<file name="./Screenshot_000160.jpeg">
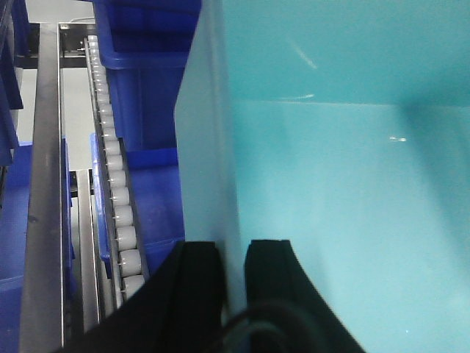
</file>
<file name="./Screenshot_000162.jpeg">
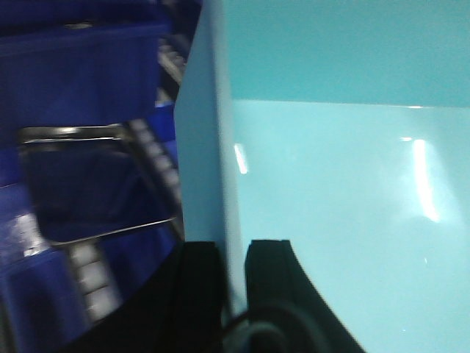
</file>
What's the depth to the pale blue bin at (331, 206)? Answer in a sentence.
The z-distance from the camera to the pale blue bin at (331, 206) is 0.233 meters.
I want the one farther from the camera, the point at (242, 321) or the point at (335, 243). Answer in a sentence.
Seen from the camera, of the point at (242, 321) and the point at (335, 243) the further one is the point at (335, 243).
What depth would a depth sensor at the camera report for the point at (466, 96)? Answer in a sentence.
By my estimate, the point at (466, 96) is 0.266 meters from the camera.
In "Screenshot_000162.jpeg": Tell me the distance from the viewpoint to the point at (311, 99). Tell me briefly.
The point at (311, 99) sits 0.256 meters from the camera.
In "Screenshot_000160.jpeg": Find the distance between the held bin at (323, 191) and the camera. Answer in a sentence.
The held bin at (323, 191) is at a depth of 0.226 meters.
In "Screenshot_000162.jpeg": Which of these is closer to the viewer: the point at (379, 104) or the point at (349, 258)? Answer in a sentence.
Comparing how far the point at (379, 104) and the point at (349, 258) are from the camera, the nearer is the point at (349, 258).
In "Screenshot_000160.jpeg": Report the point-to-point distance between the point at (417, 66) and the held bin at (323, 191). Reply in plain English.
Straight-line distance, the point at (417, 66) to the held bin at (323, 191): 0.111 meters.
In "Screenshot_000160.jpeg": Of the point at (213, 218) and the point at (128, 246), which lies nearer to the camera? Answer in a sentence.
Depth-wise, of the point at (213, 218) and the point at (128, 246), the nearer is the point at (213, 218).
